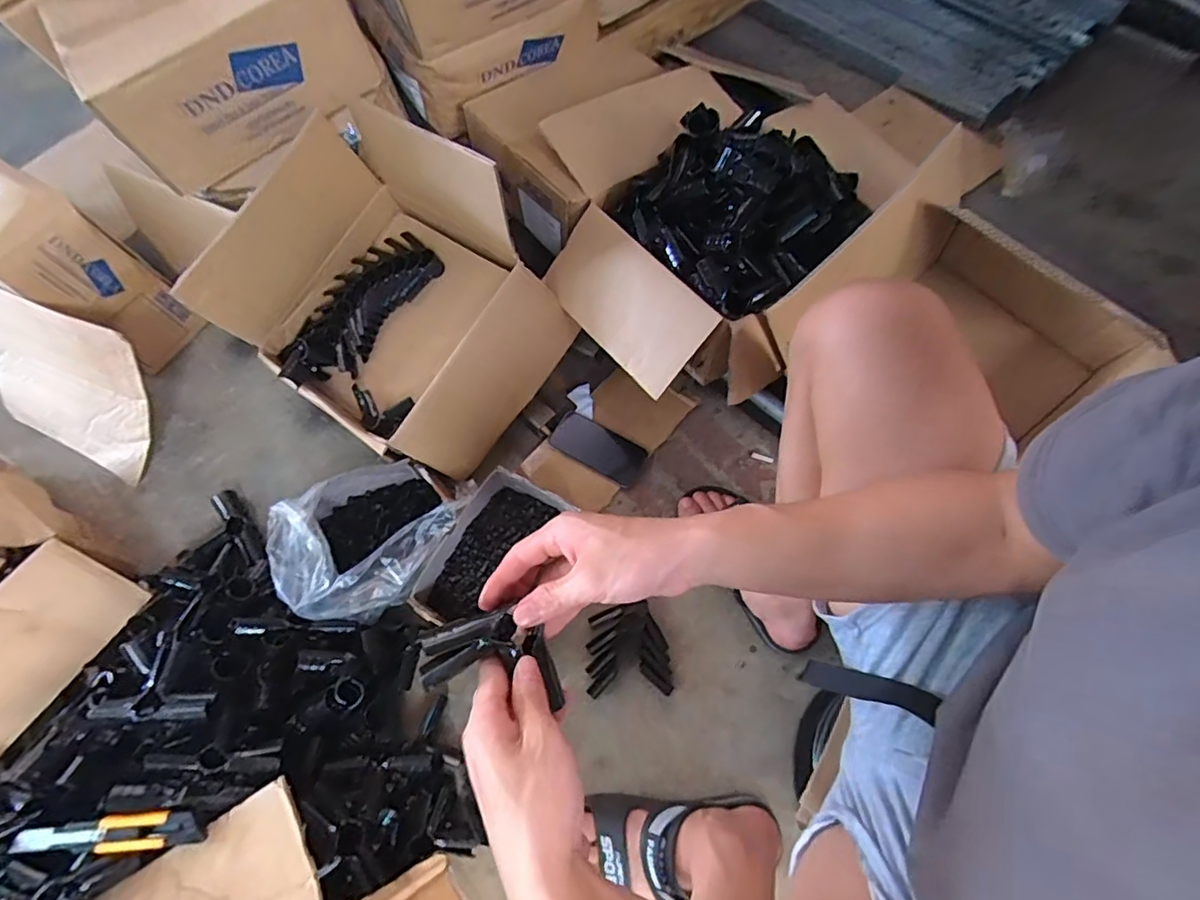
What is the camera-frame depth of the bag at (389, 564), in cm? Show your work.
Opposite edges: (267, 515), (460, 513)
Physical size across the view ≈ 25.9 cm
Apparent size = √((460 - 267)² + (515 - 513)²) = 193 px
Focal length ≈ 550 px
Distance = focal length × physical size / apparent size = 550 × 25.9 / 193 = 73.8 cm
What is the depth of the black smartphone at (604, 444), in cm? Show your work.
Opposite edges: (556, 424), (641, 472)
Physical size across the view ≈ 15.1 cm
Apparent size = √((641 - 556)² + (472 - 424)²) = 98 px
Distance = focal length × physical size / apparent size = 550 × 15.1 / 98 = 84.7 cm
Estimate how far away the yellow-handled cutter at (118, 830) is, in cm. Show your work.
Opposite edges: (8, 845), (201, 828)
Physical size across the view ≈ 19.7 cm
Apparent size = √((201 - 8)² + (845 - 828)²) = 194 px
Distance = focal length × physical size / apparent size = 550 × 19.7 / 194 = 55.9 cm
